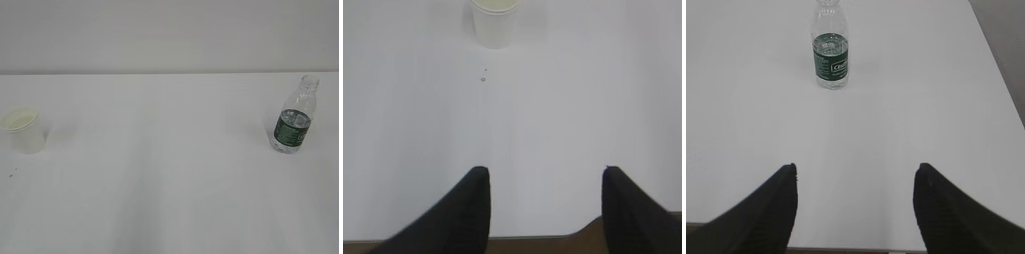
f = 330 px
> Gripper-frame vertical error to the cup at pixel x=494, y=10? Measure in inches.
up 1.3 inches
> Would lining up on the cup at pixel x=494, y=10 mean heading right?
no
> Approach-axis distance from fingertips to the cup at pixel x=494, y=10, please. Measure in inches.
approx. 13.4 inches
